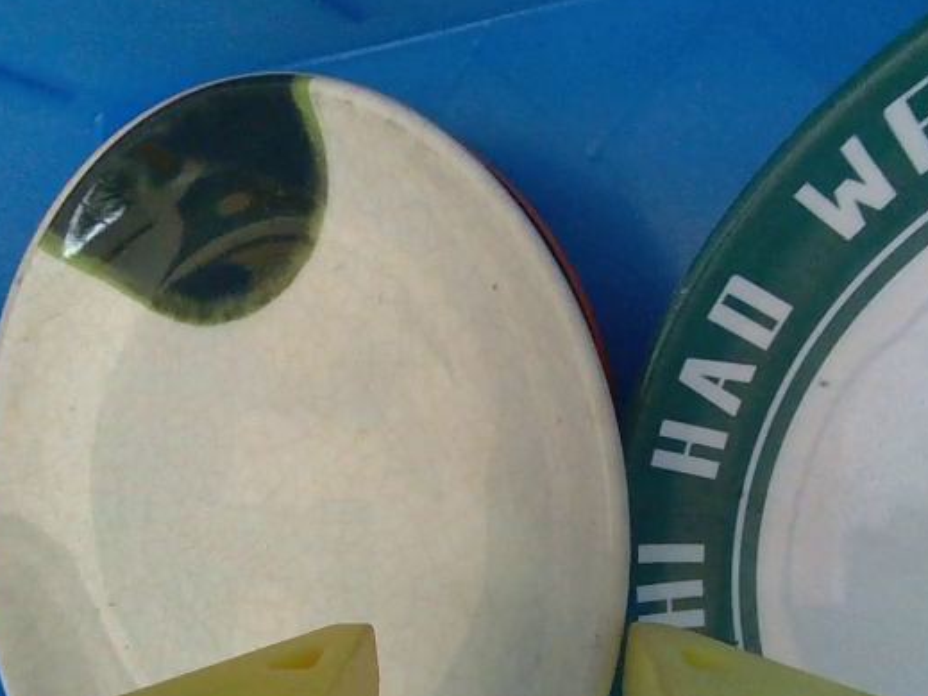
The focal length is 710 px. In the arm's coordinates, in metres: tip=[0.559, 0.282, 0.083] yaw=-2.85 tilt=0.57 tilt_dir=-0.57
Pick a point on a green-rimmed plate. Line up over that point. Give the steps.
Green-rimmed plate: pixel (889, 517)
Where the gripper would land: (547, 616)
Gap right in the image ≈ 0.049 m
Gap up in the image ≈ 0.018 m
Image right, in the arm's axes = (cos(yaw), sin(yaw)) = (cos(-2.85), sin(-2.85)) = (-0.958, -0.287)
Image up, in the arm's axes = (-sin(yaw), cos(yaw)) = (0.287, -0.958)
Move = gap right × image right + gap up × image up = 0.049 × (-0.958, -0.287) + 0.018 × (0.287, -0.958) = (-0.042, -0.031) m
New position = tip + move = (0.559, 0.282) + (-0.042, -0.031) = (0.517, 0.251) m
Length of the move = √((-0.042)² + (-0.031)²) = 0.052 m
Lined up to begin with (within 0.02 m)? 0.052 ≥ 0.02, so no
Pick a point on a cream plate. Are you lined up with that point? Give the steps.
Cream plate: pixel (319, 428)
Where the gripper would land: (547, 616)
Gap right in the image ≈ -0.056 m
Gap up in the image ≈ 0.027 m
Image right, in the arm's axes = (cos(yaw), sin(yaw)) = (cos(-2.85), sin(-2.85)) = (-0.958, -0.287)
Image up, in the arm's axes = (-sin(yaw), cos(yaw)) = (0.287, -0.958)
Move = gap right × image right + gap up × image up = -0.056 × (-0.958, -0.287) + 0.027 × (0.287, -0.958) = (0.061, -0.010) m
New position = tip + move = (0.559, 0.282) + (0.061, -0.010) = (0.620, 0.272) m
Length of the move = √(0.061² + (-0.010)²) = 0.062 m
Lined up (within 0.02 m)? 0.062 ≥ 0.02, so no
